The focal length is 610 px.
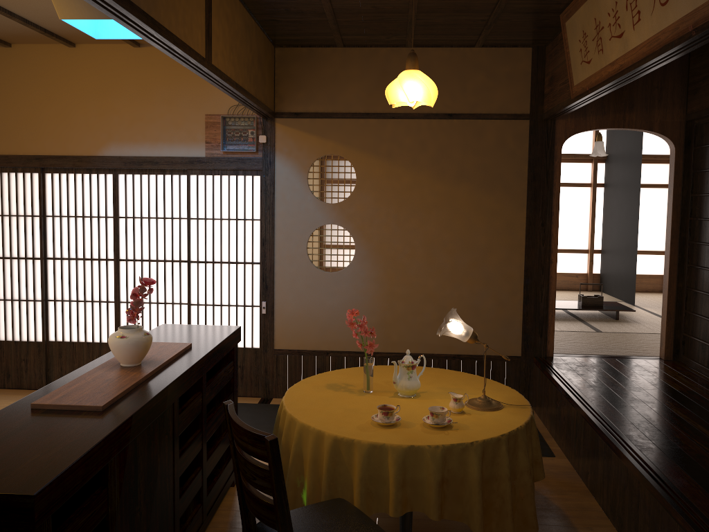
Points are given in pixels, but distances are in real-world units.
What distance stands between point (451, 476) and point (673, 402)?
221 cm

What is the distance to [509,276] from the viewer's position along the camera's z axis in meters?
5.22

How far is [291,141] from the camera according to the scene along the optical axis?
525 centimetres

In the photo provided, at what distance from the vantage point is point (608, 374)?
474 centimetres

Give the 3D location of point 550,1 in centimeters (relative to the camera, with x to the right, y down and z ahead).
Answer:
(126, -159, 395)

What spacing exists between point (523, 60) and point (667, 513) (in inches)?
142

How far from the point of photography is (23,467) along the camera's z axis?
174 centimetres

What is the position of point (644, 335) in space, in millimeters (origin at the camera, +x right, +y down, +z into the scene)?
(2925, 880, 6181)

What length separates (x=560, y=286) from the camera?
9.38 metres

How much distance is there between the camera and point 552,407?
4635 mm

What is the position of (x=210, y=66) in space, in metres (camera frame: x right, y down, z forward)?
(-0.79, -1.00, 3.38)

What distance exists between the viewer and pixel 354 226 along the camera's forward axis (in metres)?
5.27

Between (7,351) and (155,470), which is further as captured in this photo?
(7,351)

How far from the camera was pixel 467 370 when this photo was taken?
17.4 feet

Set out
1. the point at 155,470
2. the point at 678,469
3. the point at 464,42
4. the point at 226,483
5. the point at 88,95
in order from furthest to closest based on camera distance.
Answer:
the point at 88,95, the point at 464,42, the point at 226,483, the point at 678,469, the point at 155,470

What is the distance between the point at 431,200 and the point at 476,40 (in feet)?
4.38

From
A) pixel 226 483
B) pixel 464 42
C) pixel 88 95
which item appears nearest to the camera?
pixel 226 483

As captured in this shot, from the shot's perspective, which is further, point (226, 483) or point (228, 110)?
point (228, 110)

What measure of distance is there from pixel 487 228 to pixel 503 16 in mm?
1711

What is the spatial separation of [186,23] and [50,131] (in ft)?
9.86

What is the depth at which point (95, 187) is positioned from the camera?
299 inches

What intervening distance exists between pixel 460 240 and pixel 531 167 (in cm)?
85
